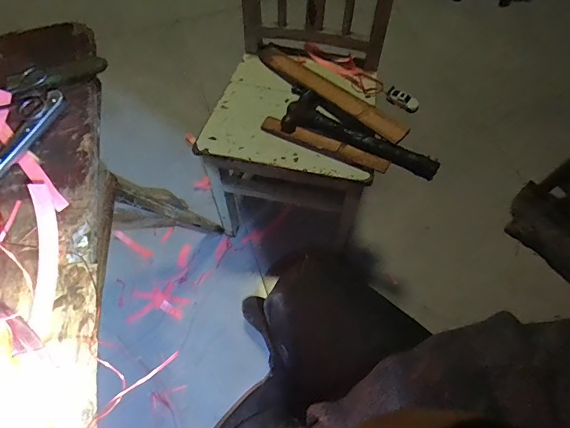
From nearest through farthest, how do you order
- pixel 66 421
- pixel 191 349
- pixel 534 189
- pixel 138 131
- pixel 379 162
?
pixel 66 421
pixel 379 162
pixel 191 349
pixel 534 189
pixel 138 131

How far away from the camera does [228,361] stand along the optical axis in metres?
0.921

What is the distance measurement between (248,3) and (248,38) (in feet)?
0.221

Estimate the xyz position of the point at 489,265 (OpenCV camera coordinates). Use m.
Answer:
(0.516, 0.131, 0.981)

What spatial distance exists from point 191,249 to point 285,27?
1.930ft

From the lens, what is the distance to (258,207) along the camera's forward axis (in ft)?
3.418

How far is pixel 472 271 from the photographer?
0.999 metres

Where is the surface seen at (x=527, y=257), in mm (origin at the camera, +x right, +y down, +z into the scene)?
(623, 112, 999)

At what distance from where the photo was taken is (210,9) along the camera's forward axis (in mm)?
1328

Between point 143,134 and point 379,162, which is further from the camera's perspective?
point 143,134

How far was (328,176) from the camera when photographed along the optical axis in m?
0.702

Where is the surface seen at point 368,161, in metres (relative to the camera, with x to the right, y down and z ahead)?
(0.149, -0.094, 0.696)

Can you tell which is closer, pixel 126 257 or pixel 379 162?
pixel 379 162

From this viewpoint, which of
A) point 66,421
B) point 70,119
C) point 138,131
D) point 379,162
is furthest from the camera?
point 138,131

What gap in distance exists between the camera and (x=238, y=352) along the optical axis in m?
0.927

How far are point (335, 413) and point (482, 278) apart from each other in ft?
2.800

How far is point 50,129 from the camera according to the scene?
0.457 m

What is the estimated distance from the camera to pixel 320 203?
0.807m

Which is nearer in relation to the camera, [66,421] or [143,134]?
[66,421]

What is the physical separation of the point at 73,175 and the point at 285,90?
49.4 cm

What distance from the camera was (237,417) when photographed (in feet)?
2.314

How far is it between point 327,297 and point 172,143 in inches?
40.07

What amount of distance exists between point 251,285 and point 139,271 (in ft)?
0.955
